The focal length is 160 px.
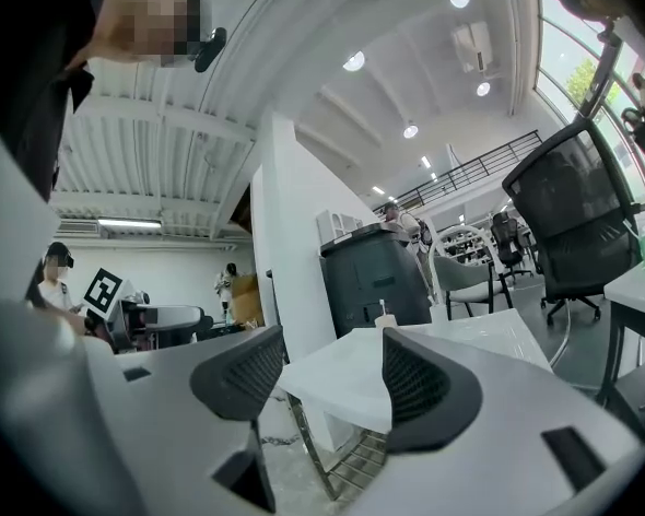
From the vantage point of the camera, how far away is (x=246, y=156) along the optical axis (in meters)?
1.616

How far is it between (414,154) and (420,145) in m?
0.348

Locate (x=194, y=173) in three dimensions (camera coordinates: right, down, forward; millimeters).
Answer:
(-1836, -1167, 1868)

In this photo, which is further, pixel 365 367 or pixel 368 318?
pixel 368 318

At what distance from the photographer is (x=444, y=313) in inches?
17.48

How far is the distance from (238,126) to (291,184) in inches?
45.75

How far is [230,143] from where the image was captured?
1599mm

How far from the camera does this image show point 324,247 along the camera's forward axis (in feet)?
3.376

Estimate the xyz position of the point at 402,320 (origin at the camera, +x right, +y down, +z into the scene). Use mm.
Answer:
(402, 323, 759)

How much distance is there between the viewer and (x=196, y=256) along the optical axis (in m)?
3.429

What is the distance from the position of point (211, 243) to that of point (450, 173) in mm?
7322

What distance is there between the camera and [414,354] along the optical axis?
0.063 metres

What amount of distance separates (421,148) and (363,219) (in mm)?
3621

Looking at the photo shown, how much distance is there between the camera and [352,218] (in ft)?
9.087

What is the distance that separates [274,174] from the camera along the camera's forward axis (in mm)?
1014

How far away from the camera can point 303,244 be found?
3.302 ft

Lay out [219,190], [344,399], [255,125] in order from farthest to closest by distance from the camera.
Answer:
[219,190]
[255,125]
[344,399]

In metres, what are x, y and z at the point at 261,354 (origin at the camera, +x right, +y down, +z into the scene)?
(-0.031, 0.048, 0.075)

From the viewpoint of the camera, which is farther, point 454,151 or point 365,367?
point 454,151

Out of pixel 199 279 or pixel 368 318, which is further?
pixel 199 279

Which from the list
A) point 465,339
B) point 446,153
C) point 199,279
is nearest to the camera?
point 465,339

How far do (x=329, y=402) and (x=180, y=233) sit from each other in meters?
4.611

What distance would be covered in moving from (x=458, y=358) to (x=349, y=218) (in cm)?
277.1
